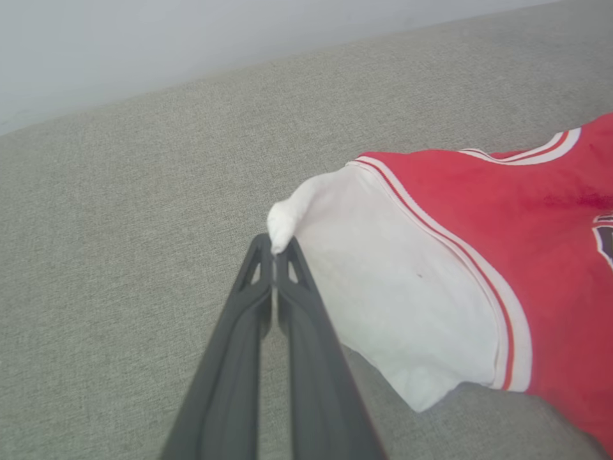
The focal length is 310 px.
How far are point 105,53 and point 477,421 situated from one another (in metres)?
0.596

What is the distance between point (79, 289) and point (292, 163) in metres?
0.184

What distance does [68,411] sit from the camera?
172 millimetres

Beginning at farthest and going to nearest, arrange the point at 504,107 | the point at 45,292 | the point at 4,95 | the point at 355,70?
1. the point at 4,95
2. the point at 355,70
3. the point at 504,107
4. the point at 45,292

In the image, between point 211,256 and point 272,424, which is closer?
point 272,424

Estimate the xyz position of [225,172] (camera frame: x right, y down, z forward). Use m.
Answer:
(-0.068, -0.048, 0.257)

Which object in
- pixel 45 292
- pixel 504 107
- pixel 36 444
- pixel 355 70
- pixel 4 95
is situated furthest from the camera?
pixel 4 95

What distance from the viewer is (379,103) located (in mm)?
298

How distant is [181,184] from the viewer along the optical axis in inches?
9.91

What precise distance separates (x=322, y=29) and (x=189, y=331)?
0.533 metres

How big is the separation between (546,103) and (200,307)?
35.3cm

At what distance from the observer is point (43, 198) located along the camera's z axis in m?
0.252

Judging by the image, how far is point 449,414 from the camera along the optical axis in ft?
0.584

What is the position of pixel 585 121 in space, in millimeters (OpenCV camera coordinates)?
(252, -99, 283)

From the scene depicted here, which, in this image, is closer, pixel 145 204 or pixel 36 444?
pixel 36 444

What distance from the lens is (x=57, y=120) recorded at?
326mm

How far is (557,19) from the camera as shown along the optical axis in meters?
0.397

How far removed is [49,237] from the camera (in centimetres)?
22.9

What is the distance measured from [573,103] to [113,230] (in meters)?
0.425

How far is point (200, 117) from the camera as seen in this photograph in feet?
0.983

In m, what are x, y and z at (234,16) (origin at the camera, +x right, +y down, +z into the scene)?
(-0.110, -0.327, 0.454)

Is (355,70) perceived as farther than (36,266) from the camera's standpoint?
Yes

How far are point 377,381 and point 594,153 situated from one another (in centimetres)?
22.8
